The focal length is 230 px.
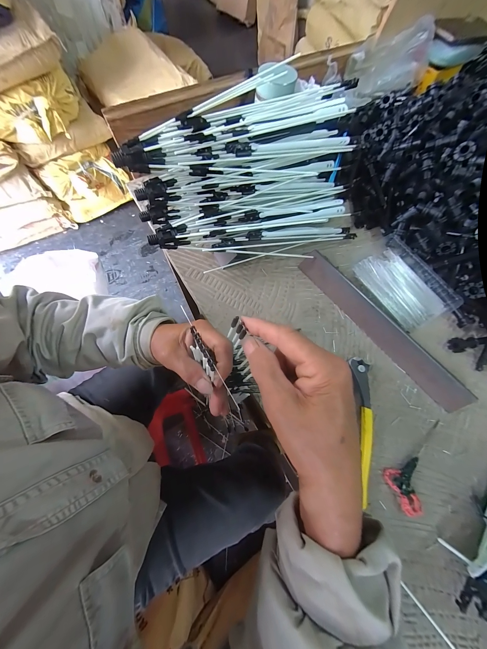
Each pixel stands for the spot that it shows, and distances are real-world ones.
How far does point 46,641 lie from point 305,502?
158mm

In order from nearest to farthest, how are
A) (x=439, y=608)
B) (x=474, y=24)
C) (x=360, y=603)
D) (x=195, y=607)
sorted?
(x=360, y=603), (x=439, y=608), (x=474, y=24), (x=195, y=607)

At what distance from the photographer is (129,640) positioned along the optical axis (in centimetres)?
16.8

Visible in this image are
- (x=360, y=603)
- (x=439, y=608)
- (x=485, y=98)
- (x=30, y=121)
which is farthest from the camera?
(x=30, y=121)

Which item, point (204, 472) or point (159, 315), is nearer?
point (159, 315)

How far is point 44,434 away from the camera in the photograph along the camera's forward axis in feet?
0.629

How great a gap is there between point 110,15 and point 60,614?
7.213 ft

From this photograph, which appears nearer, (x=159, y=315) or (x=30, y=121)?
(x=159, y=315)

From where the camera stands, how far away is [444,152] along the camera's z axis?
36.8cm

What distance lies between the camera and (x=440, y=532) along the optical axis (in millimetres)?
252

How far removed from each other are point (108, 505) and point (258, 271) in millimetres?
328

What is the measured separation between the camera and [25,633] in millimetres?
119

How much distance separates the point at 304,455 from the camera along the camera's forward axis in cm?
13.6

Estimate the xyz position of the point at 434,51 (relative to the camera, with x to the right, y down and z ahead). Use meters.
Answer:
(0.388, -0.555, 0.466)

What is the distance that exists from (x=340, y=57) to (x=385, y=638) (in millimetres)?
772

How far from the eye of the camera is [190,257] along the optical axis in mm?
365

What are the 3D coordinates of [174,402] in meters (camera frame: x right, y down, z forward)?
(-0.262, 0.296, 0.870)

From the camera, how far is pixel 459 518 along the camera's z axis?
25.9 centimetres

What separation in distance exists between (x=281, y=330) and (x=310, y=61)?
56.6 cm

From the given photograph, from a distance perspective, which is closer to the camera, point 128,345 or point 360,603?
point 360,603

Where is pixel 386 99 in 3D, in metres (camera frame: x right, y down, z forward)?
(0.266, -0.418, 0.425)

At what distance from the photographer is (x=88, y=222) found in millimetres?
1432

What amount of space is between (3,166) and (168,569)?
1596 mm
